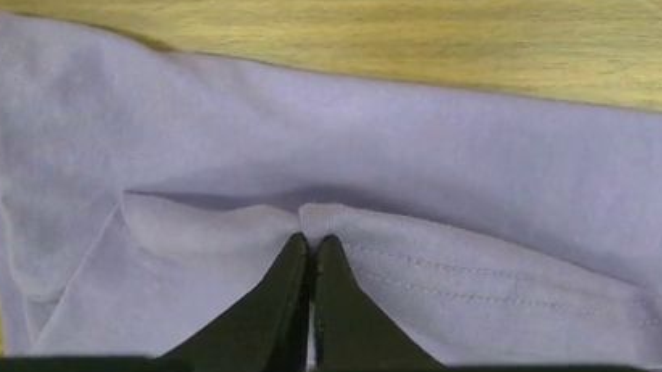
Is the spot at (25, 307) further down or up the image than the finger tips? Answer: down
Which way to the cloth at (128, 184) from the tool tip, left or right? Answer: left
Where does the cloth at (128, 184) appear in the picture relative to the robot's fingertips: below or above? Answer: above
